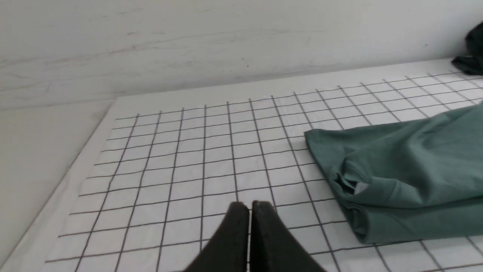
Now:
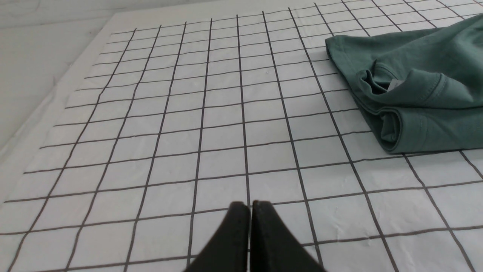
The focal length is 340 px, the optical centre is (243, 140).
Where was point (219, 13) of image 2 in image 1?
[212, 99]
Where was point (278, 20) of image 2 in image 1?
[263, 108]
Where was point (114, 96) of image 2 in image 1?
[123, 184]
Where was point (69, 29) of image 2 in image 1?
[76, 111]
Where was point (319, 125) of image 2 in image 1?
[302, 214]
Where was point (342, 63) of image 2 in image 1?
[319, 155]
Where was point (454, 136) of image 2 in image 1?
[411, 228]
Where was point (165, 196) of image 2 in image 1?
out of view
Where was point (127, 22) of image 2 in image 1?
[130, 107]
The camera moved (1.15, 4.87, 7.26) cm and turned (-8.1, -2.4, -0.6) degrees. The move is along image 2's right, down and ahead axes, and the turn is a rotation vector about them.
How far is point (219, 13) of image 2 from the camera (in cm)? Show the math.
Match in image 1: (212, 99)
Lens distortion: small
Without the rotation = (212, 99) rotated by (8.1, 2.4, 0.6) degrees = (226, 49)
Disparity in y = 49 - 13 = 36 px
Pixels from centre = 49 - 140 = -91 px
Depth = (focal length * move down - pixels from centre * move ahead) / disparity = (340 * 4.87 - (-91) * 7.26) / 36 = (1655.8 - (-660.66)) / 36 = 2316.46 / 36 = 64.3 cm
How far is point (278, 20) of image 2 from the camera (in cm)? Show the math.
Match in image 1: (263, 108)
Lens distortion: small
Without the rotation = (263, 108) rotated by (8.1, 2.4, 0.6) degrees = (279, 59)
Disparity in y = 59 - 20 = 39 px
Pixels from centre = 59 - 140 = -81 px
Depth = (focal length * move down - pixels from centre * move ahead) / disparity = (340 * 4.87 - (-81) * 7.26) / 39 = (1655.8 - (-588.06)) / 39 = 2243.86 / 39 = 57.5 cm
